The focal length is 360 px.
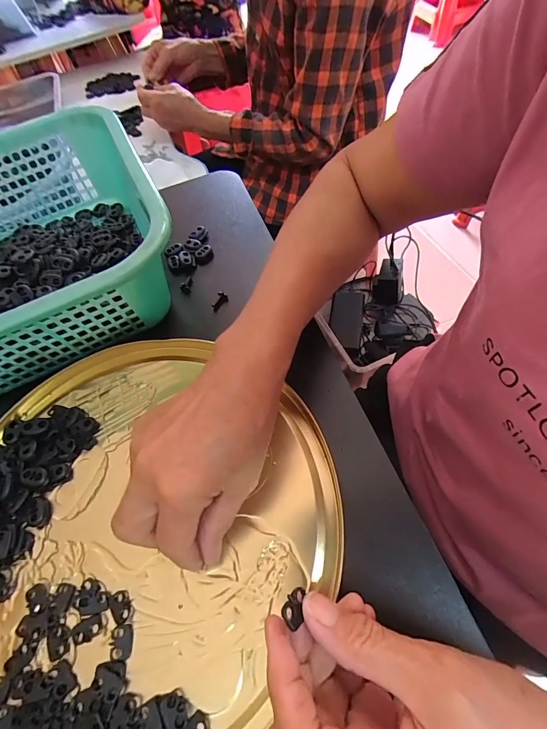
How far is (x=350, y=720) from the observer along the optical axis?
0.517 feet

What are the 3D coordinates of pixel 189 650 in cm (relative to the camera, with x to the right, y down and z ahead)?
(-5.2, 17.6, 21.9)

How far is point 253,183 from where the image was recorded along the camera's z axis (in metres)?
0.797

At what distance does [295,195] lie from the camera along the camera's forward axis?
2.464 ft

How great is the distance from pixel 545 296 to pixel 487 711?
0.593ft

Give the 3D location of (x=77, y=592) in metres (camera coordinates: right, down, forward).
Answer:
(-0.133, 0.155, 0.241)

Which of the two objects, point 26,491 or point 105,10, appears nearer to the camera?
point 26,491

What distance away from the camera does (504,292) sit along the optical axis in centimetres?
19.7

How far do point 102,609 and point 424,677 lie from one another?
0.199 meters

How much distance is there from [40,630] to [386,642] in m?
0.222

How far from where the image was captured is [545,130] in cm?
17.6

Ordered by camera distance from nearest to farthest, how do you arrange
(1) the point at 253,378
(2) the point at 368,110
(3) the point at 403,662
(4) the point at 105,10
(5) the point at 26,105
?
1. (3) the point at 403,662
2. (1) the point at 253,378
3. (2) the point at 368,110
4. (5) the point at 26,105
5. (4) the point at 105,10

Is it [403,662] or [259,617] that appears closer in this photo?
[403,662]

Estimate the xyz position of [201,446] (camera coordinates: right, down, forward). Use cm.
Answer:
(-3.9, 4.5, 19.3)

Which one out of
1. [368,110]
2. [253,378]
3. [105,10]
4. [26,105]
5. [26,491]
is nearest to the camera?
[253,378]

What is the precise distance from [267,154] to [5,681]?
30.65 inches

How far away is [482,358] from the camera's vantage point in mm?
229

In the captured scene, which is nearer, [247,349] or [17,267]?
[247,349]

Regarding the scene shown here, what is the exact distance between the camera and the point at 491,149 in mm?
228

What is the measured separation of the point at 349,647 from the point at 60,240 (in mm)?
428

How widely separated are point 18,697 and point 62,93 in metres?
1.134

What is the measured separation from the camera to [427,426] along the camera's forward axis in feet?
1.078

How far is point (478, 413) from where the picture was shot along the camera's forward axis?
0.246 m
